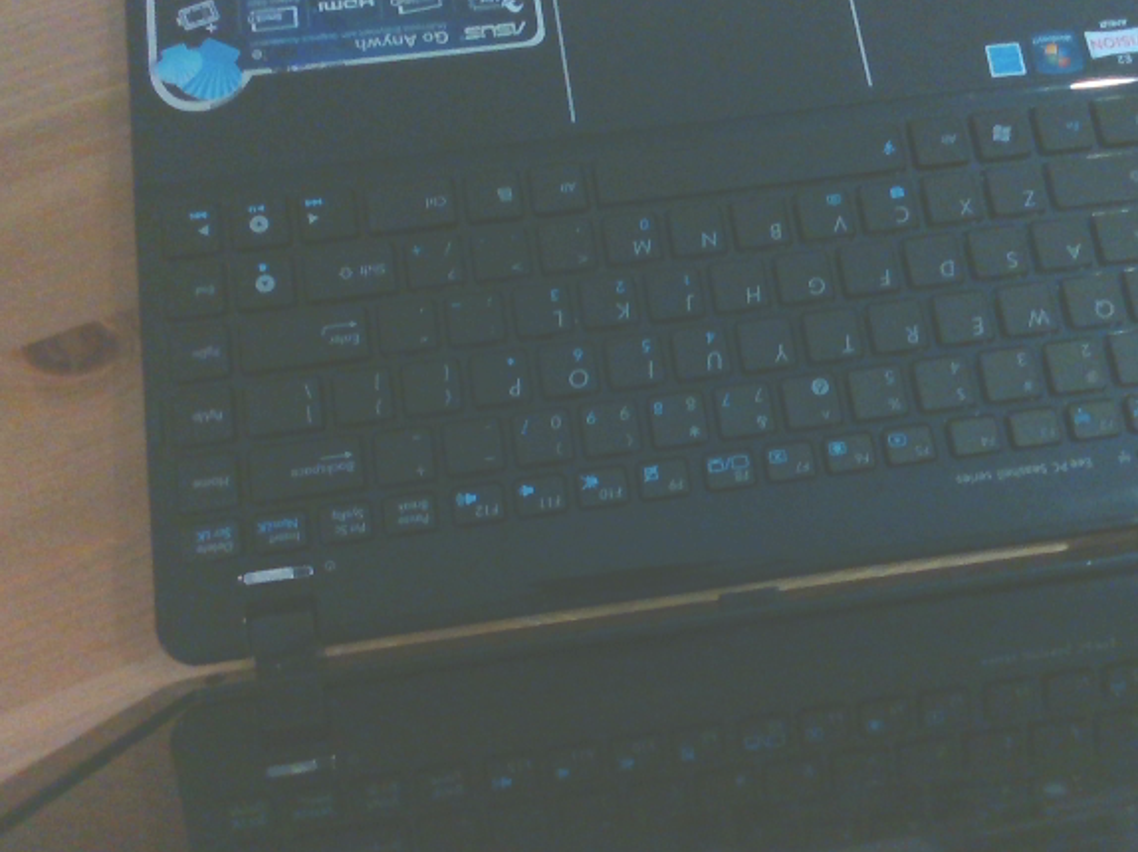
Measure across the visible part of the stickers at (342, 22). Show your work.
Actual span ≈ 11.0 cm
Endpoints: (146, 44), (539, 2)
Apparent span = √((539 − 146)² + (44 − 2)²) = 395 px
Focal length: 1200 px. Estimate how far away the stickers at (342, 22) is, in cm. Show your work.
Distance = focal length × actual span ÷ apparent span = 1200 × 11.0 ÷ 395 = 33.4 cm
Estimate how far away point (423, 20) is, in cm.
34.1
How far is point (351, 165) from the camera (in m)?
0.329
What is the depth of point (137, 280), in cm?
33.8
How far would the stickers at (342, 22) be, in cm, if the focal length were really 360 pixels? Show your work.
Distance = focal length × actual span ÷ apparent span = 360 × 11.0 ÷ 395 = 10.0 cm
